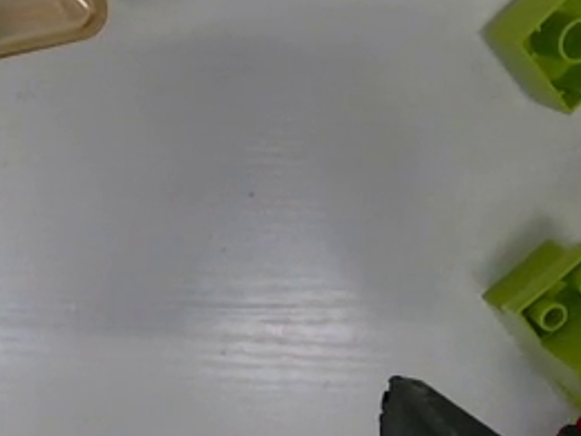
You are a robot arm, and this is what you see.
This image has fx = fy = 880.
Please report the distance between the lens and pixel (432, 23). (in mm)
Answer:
approximately 285 millimeters
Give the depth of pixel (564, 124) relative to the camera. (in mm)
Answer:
approximately 312 millimeters
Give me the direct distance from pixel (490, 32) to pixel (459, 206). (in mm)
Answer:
approximately 58 millimeters
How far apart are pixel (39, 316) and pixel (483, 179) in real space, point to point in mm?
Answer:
approximately 156 millimeters
